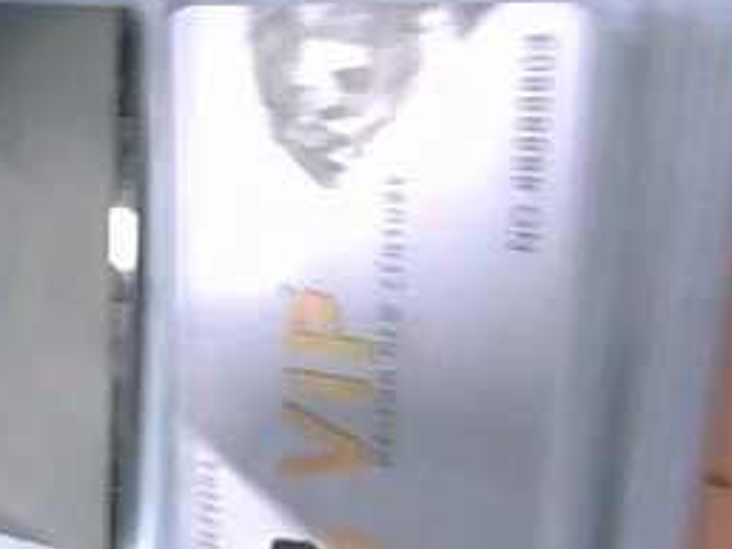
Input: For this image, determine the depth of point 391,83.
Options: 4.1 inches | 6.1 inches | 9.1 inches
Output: 6.1 inches
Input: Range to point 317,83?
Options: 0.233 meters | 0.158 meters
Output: 0.158 meters
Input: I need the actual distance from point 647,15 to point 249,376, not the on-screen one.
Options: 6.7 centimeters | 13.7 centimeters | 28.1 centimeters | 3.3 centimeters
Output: 6.7 centimeters
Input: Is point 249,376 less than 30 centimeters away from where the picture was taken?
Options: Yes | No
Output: Yes
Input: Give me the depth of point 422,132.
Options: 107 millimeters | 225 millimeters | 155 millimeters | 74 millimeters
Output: 155 millimeters
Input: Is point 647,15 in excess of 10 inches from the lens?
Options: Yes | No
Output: No
